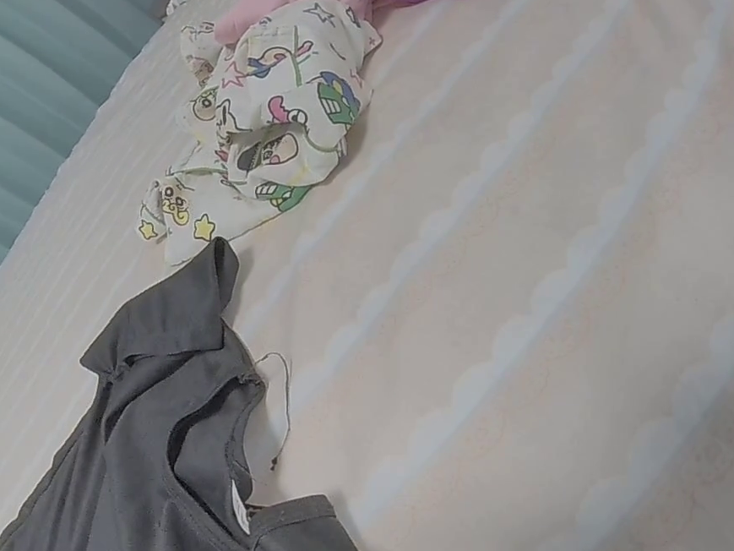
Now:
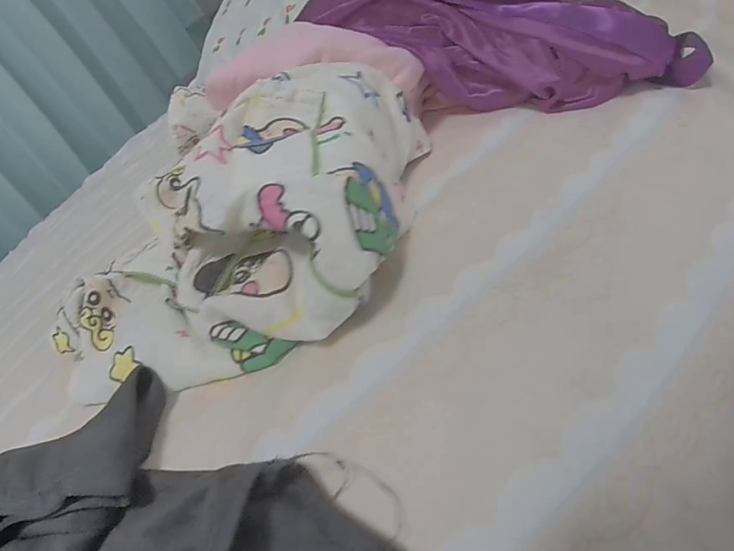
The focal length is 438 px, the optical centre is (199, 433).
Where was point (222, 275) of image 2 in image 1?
[255, 156]
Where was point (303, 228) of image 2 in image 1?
[298, 118]
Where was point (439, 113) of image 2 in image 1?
[386, 9]
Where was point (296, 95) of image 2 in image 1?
[277, 30]
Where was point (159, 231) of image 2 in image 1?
[201, 137]
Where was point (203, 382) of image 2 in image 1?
[258, 224]
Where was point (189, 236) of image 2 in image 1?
[230, 136]
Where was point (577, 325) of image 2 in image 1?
[462, 138]
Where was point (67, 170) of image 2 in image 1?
[74, 105]
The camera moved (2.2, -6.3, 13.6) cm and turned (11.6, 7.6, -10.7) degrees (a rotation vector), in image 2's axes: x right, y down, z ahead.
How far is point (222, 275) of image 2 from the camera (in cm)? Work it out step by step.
In image 1: (255, 156)
Lens distortion: too large to triangulate
Estimated depth ≈ 21.4 cm
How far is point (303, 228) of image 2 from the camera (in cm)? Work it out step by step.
In image 1: (298, 118)
Lens distortion: too large to triangulate
Estimated depth ≈ 15.3 cm
